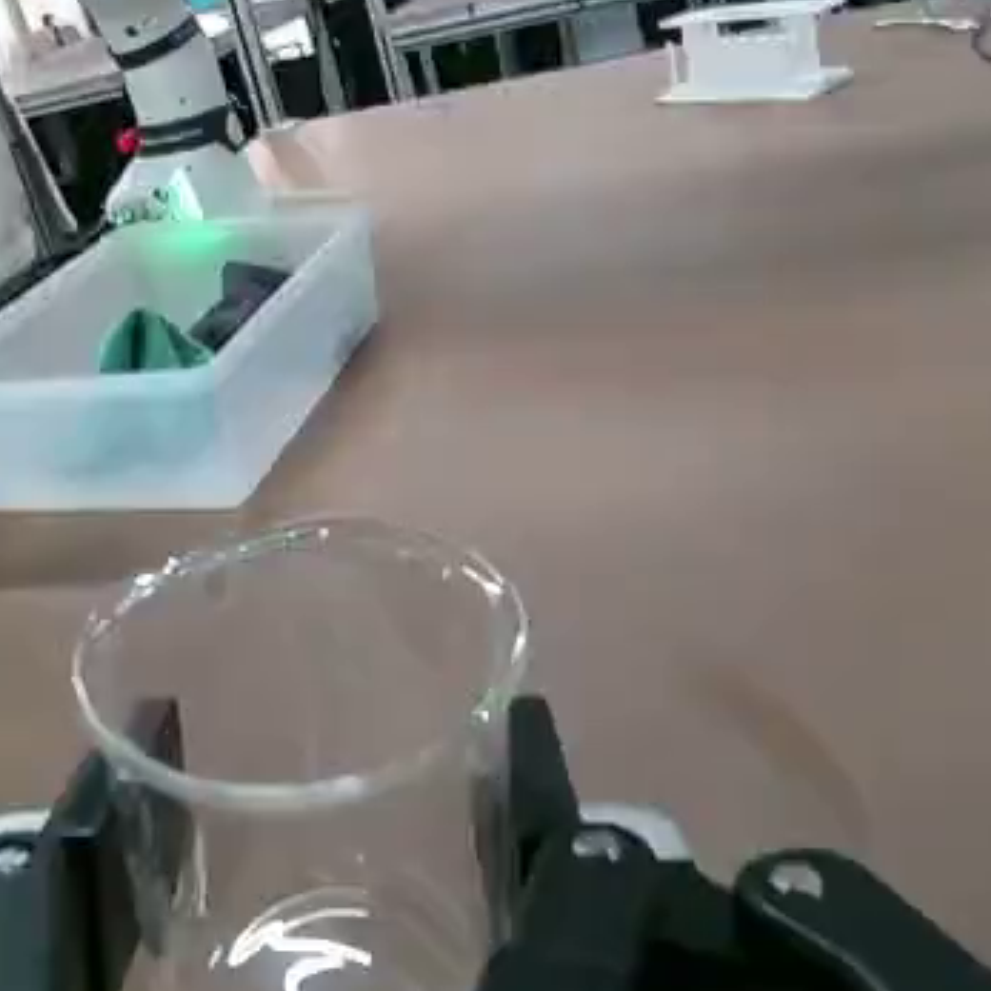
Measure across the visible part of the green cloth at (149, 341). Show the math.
True size ≈ 6.4 cm
Edges: (107, 341), (195, 341)
Size in pixels = 195 − 107 = 88 px
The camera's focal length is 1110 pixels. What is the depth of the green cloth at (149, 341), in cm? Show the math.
Distance = focal length × true size / size in pixels = 1110 × 6.4 / 88 = 80.7 cm
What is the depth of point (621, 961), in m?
0.08
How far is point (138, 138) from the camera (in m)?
1.31
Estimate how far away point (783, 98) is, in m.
1.31
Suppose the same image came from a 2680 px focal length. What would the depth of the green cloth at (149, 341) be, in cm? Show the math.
Distance = focal length × true size / size in pixels = 2680 × 6.4 / 88 = 194.9 cm
